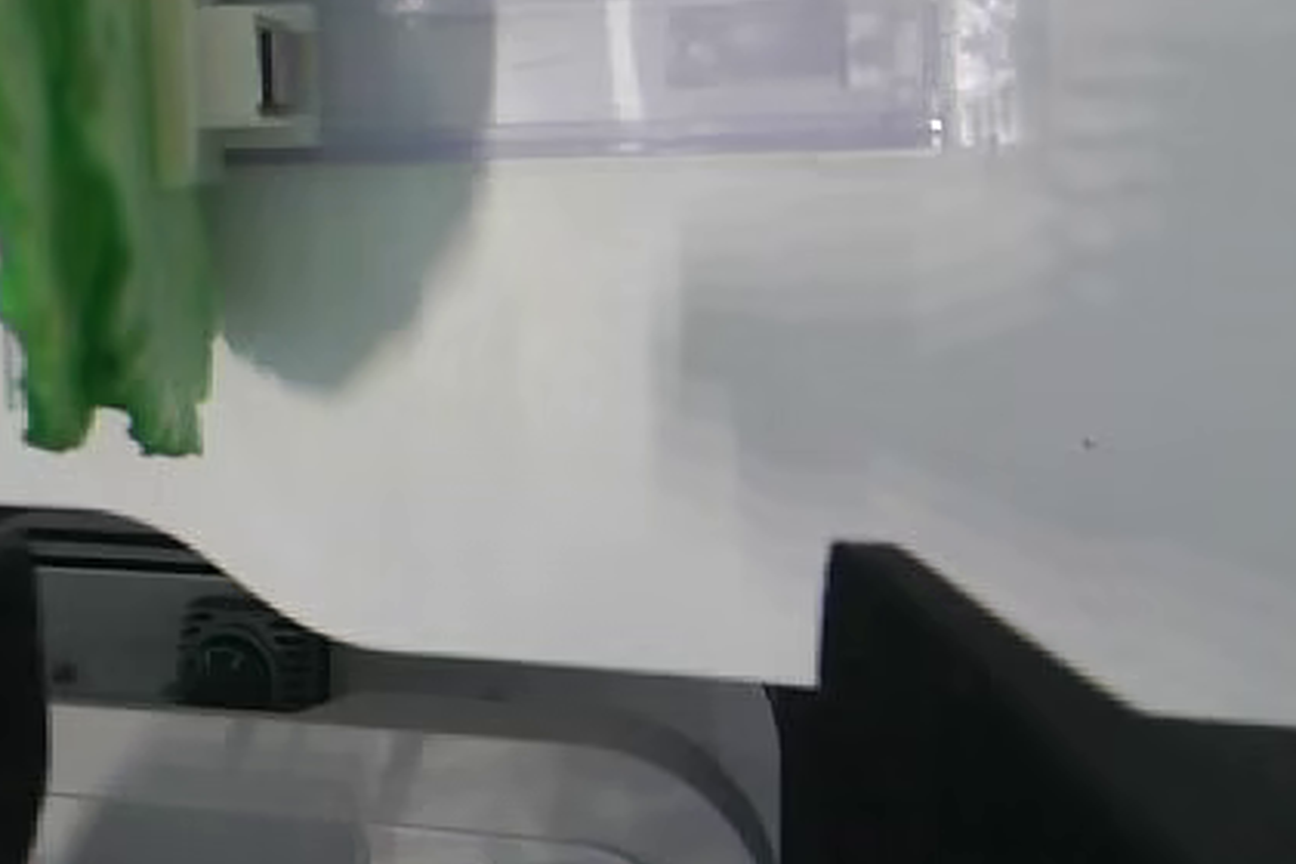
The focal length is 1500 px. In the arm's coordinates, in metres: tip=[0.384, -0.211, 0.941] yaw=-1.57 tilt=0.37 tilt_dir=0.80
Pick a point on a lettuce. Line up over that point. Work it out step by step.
Lettuce: pixel (72, 100)
Spot straight below the gripper: (654, 363)
Gap right in the image ≈ -0.062 m
Gap up in the image ≈ 0.044 m
Image right, in the arm's axes = (cos(yaw), sin(yaw)) = (cos(-1.57), sin(-1.57)) = (0.001, -1.000)
Image up, in the arm's axes = (-sin(yaw), cos(yaw)) = (1.000, 0.001)
Move = gap right × image right + gap up × image up = -0.062 × (0.001, -1.000) + 0.044 × (1.000, 0.001) = (0.044, 0.062) m
Target = tip + move = (0.384, -0.211) + (0.044, 0.062) = (0.428, -0.149) m
Distance to move = √(0.044² + 0.062²) = 0.076 m
Lined up before moving (within 0.02 m)? 0.076 ≥ 0.02, so no
